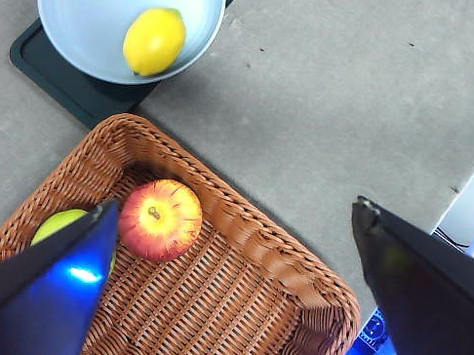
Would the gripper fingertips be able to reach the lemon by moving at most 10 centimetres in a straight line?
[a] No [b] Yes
[a]
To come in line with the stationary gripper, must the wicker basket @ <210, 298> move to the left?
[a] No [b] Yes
[a]
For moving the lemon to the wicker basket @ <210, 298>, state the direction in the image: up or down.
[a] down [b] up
[a]
